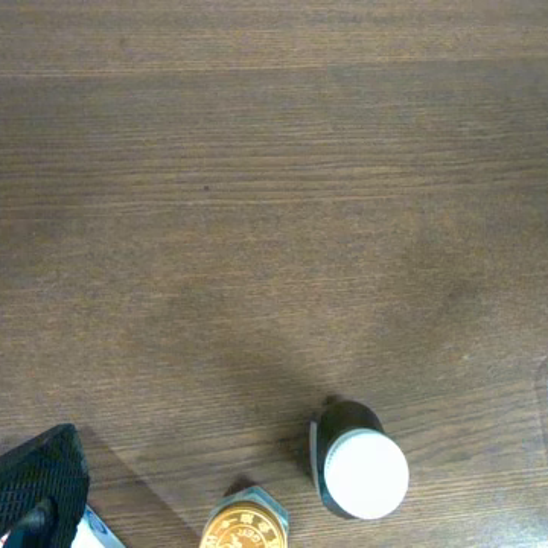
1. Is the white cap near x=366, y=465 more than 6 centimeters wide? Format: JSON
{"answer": false}
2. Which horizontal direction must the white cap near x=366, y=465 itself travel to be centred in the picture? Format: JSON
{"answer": "left"}
